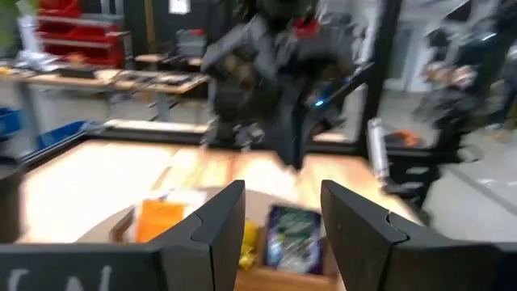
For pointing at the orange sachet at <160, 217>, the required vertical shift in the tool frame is down.
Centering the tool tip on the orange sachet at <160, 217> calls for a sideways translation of 124 mm left.
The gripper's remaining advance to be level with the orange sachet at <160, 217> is 154 mm.
